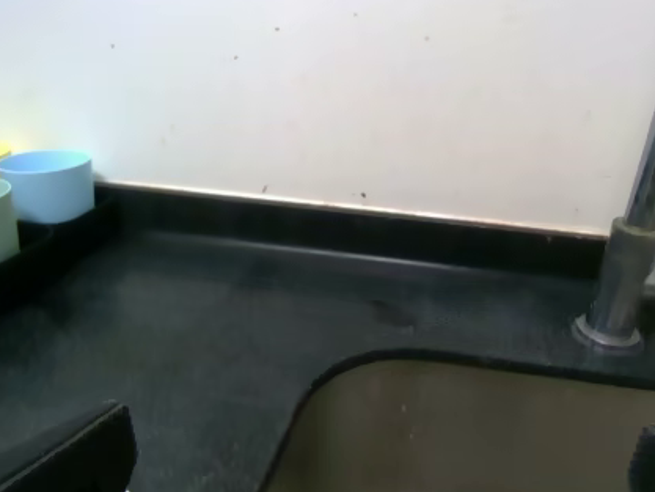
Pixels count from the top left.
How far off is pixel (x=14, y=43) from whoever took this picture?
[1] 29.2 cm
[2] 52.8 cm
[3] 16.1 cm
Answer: 2
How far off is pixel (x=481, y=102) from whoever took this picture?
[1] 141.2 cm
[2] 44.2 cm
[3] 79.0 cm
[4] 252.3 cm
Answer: 2
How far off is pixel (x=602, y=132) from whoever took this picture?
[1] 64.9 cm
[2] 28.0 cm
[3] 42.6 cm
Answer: 3
